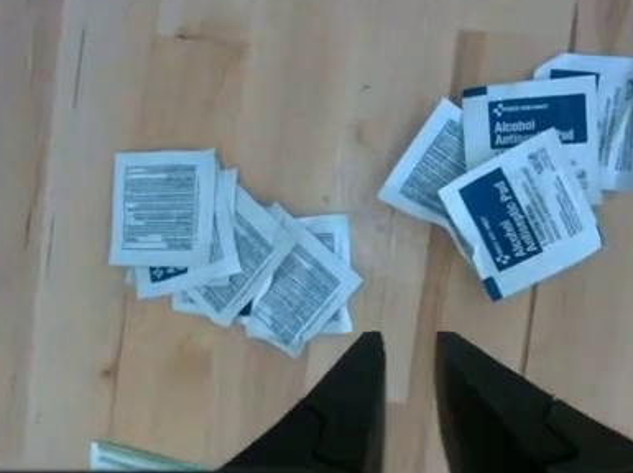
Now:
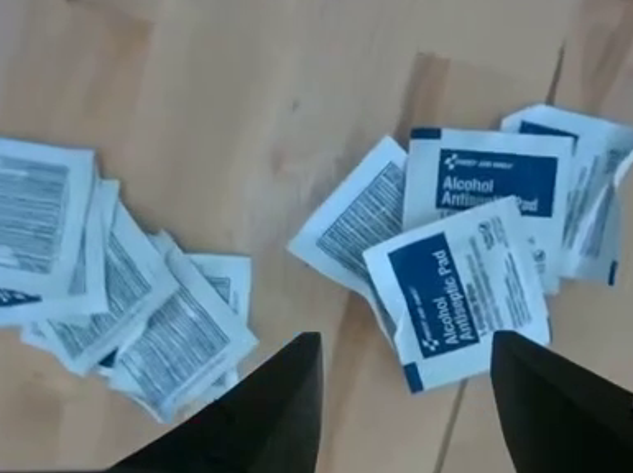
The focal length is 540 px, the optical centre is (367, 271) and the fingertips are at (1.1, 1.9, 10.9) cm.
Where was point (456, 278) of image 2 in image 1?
[516, 202]
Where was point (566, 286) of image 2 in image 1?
[608, 196]
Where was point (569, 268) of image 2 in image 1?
[608, 182]
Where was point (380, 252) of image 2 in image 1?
[452, 189]
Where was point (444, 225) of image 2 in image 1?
[500, 161]
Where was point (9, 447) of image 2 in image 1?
[172, 397]
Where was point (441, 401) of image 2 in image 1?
[519, 303]
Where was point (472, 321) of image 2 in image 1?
[535, 235]
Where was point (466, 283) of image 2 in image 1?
[524, 205]
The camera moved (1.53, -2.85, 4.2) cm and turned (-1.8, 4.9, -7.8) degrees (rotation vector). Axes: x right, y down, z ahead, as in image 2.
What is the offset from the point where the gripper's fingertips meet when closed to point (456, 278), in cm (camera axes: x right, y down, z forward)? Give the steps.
Same point in image 1: (516, 202)
Lens distortion: small
Without the rotation = (516, 202) rotated by (1.8, -4.9, 7.8) degrees = (477, 204)
Disparity in y = 204 − 278 = -74 px
Pixels from centre = 204 − 271 = -67 px
Depth = (focal length × move down − pixels from centre × move ahead) / disparity = (540 × (-2.85) − (-67) × 4.2) / (-74) = (-1539 − (-281.4)) / (-74) = -1257.6 / (-74) = 17.0 cm
Right of the camera = (x − centre x) × depth / focal length = (456 − 367) × 17.0 / 540 = 2.8 cm
Down from the camera = (y − centre y) × depth / focal length = (278 − 271) × 17.0 / 540 = 0.2 cm
From the fingertips = (right, down, depth) − fingertips = (2.8, 0.2, 17.0) − (1.1, 1.9, 10.9) = (1.7, -1.7, 6.1) cm
Would the fingertips close on that exact spot? no
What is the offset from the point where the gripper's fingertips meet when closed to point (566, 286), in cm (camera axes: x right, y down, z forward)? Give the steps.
Same point in image 1: (608, 196)
Lens distortion: small
Without the rotation = (608, 196) rotated by (1.8, -4.9, 7.8) degrees = (564, 211)
Disparity in y = 211 − 286 = -75 px
Pixels from centre = 211 − 271 = -60 px
Depth = (focal length × move down − pixels from centre × move ahead) / disparity = (540 × (-2.85) − (-60) × 4.2) / (-75) = (-1539 − (-252)) / (-75) = -1287 / (-75) = 17.2 cm
Right of the camera = (x − centre x) × depth / focal length = (566 − 367) × 17.2 / 540 = 6.3 cm
Down from the camera = (y − centre y) × depth / focal length = (286 − 271) × 17.2 / 540 = 0.5 cm
From the fingertips = (right, down, depth) − fingertips = (6.3, 0.5, 17.2) − (1.1, 1.9, 10.9) = (5.2, -1.4, 6.3) cm
Would the fingertips close on that exact spot? no
